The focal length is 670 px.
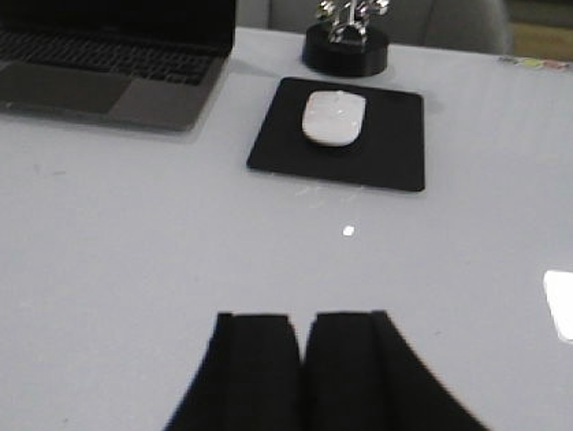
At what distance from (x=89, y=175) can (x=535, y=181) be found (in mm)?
406

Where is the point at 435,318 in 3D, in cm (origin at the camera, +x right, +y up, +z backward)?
(10.3, -7.1, -47.2)

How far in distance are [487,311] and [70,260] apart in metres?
0.301

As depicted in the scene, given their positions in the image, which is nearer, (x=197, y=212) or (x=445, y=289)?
(x=445, y=289)

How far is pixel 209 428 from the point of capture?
0.087 metres

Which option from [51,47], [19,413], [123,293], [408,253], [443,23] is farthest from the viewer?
[443,23]

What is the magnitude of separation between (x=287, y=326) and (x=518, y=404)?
0.348 metres

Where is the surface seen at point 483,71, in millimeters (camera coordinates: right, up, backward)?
(246, 180, -835)

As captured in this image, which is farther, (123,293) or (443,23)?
(443,23)

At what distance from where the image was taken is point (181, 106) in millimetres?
682

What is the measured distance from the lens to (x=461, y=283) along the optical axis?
1.653ft

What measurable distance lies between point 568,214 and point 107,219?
1.289 ft

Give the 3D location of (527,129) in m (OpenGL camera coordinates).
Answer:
(0.258, 0.093, -0.720)

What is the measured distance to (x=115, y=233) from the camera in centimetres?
52.1

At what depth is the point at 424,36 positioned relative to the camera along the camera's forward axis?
100.8cm

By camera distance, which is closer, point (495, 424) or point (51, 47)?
point (495, 424)

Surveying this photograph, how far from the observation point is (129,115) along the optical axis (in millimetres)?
655

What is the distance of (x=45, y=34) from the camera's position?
798 millimetres

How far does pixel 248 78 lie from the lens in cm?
76.8

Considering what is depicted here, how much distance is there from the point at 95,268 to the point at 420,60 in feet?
1.736

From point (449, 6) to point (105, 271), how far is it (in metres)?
0.694

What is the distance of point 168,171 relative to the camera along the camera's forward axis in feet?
1.962

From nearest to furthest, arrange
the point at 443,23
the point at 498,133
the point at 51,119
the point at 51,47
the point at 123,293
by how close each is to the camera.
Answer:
the point at 123,293, the point at 51,119, the point at 498,133, the point at 51,47, the point at 443,23
